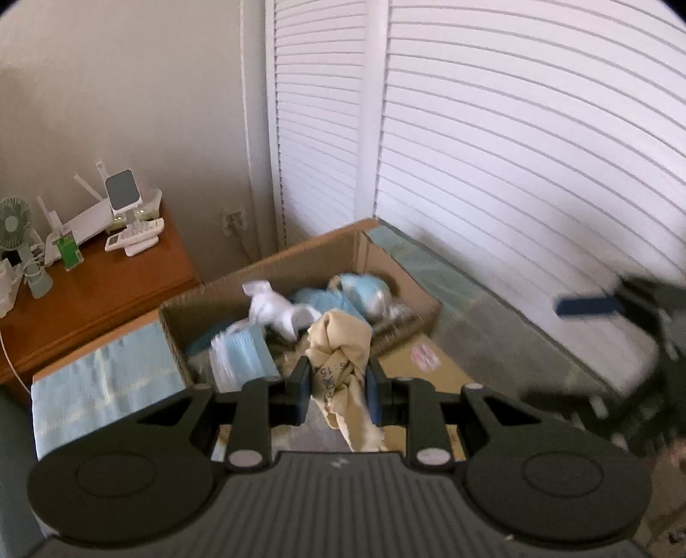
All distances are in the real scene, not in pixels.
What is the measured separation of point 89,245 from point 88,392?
1.503 feet

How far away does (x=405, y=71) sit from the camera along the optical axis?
0.361 metres

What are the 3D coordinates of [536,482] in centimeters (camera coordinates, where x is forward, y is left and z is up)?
(4.6, -3.8, -3.8)

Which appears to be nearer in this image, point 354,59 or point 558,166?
point 558,166

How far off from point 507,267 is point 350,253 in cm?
20.2

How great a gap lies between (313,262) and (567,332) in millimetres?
319

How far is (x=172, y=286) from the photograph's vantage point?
0.472m

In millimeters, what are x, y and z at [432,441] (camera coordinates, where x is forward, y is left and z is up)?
(67, -21, -35)

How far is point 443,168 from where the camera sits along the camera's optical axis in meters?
0.390

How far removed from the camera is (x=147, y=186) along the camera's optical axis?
0.690 m

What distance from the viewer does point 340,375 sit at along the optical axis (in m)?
0.133

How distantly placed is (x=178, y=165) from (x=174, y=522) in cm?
88.3

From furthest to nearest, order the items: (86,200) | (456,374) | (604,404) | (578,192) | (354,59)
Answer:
(86,200)
(354,59)
(578,192)
(456,374)
(604,404)

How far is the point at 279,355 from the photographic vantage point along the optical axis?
27.7 centimetres

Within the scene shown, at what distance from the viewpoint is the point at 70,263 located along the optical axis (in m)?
0.486

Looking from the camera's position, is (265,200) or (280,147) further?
(265,200)

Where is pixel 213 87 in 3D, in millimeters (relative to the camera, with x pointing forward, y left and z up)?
(664, 326, 519)

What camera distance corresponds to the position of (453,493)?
1.89 inches

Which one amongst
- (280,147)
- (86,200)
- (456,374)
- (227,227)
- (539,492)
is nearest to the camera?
(539,492)

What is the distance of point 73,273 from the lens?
1.587 feet

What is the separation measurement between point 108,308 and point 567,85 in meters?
0.680

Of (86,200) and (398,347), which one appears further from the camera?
(86,200)

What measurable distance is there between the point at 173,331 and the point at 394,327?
211 mm
